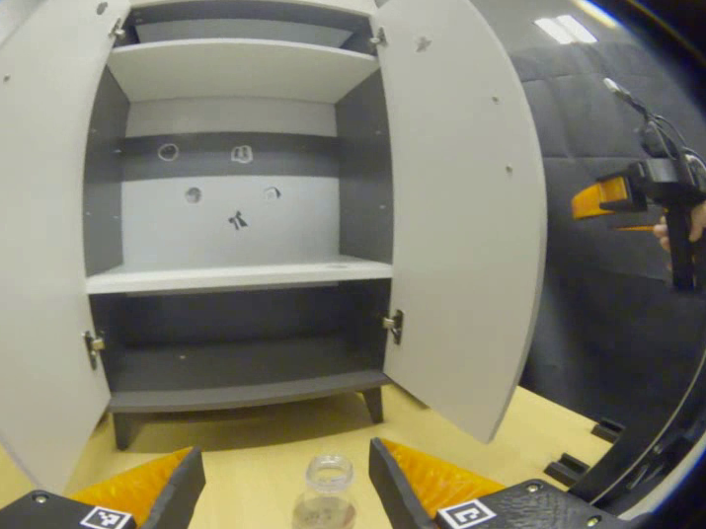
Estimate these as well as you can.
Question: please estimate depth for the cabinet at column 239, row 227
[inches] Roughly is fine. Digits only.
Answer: 26

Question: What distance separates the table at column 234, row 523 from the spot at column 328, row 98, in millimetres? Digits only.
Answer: 951

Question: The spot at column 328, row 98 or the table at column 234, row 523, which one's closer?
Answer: table at column 234, row 523

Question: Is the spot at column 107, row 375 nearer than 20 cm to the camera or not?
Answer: no

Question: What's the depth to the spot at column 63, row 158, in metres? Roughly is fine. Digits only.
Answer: 0.24

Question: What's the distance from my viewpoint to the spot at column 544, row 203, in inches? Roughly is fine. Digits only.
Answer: 11

